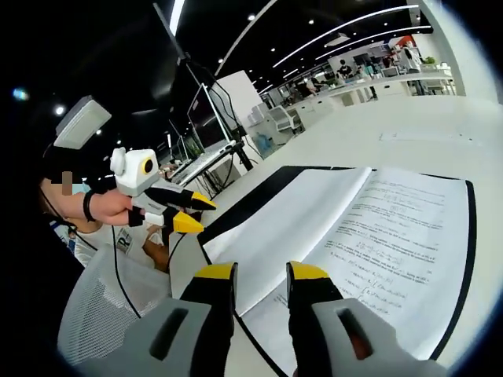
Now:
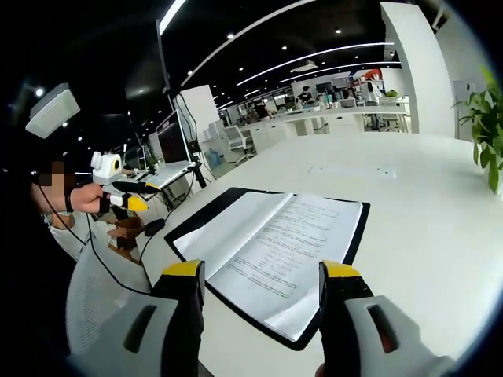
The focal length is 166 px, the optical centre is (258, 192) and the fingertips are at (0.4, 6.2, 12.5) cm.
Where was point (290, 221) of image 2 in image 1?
[380, 213]
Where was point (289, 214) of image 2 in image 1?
[376, 202]
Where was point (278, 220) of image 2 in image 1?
[361, 212]
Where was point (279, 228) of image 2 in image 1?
[364, 227]
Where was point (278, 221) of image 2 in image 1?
[361, 215]
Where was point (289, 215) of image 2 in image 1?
[376, 203]
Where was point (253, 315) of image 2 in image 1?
out of view
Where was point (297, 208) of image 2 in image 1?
[385, 191]
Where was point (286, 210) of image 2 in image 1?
[369, 194]
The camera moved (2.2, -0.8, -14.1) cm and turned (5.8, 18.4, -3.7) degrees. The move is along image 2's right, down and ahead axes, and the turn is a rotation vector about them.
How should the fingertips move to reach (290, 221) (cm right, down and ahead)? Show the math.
In image 1: (380, 213)
Lens distortion: too large to triangulate
Estimated depth ≈ 33.9 cm
Right of the camera = (x - centre x) · depth / focal length = (290 - 258) · 33.9 / 166 = 6.5 cm
Down from the camera = (y - centre y) · depth / focal length = (221 - 192) · 33.9 / 166 = 5.9 cm
Offset = (right, down, depth) - fingertips = (6.5, 5.9, 33.9) - (0.4, 6.2, 12.5) = (6.1, -0.3, 21.4) cm
Would the fingertips close on that exact spot? no
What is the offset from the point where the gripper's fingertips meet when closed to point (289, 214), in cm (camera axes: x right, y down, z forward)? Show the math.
In image 1: (376, 202)
Lens distortion: too large to triangulate
Estimated depth ≈ 35.6 cm
Right of the camera ≈ 6.7 cm
Down from the camera ≈ 4.9 cm
Offset = (right, down, depth) - fingertips = (6.7, 4.9, 35.6) - (0.4, 6.2, 12.5) = (6.3, -1.3, 23.1) cm
Would the fingertips close on that exact spot? no
